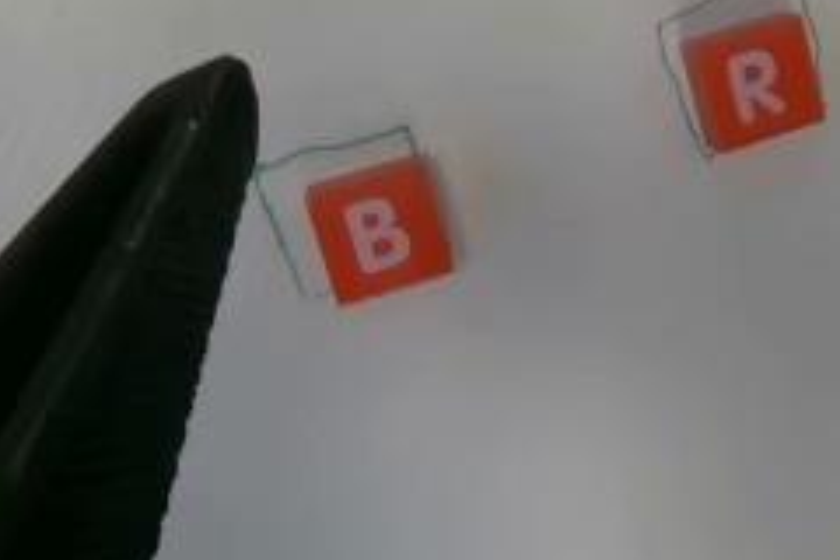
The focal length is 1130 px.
The block at column 376, row 211 measures three centimetres across.
